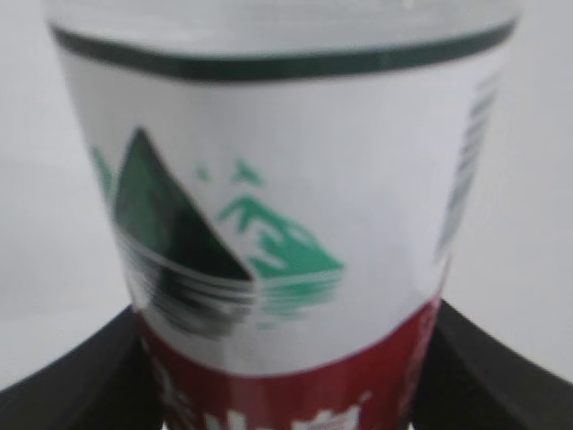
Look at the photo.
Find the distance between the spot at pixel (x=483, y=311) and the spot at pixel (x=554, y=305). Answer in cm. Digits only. 4.4
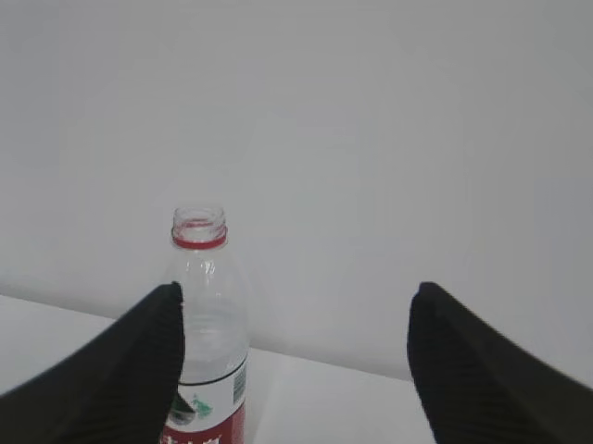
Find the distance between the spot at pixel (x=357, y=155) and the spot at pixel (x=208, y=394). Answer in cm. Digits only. 22.3
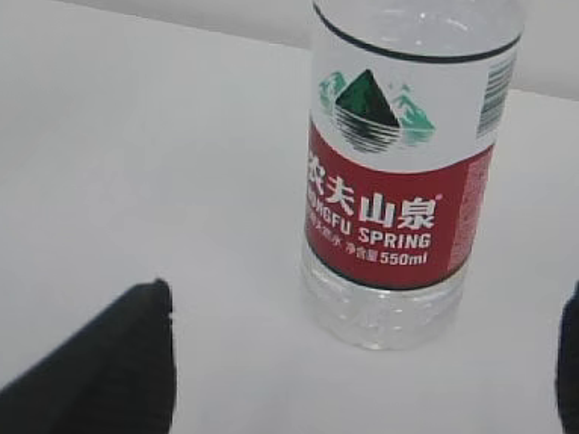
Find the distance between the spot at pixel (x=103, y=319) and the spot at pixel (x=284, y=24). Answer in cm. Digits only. 38.4
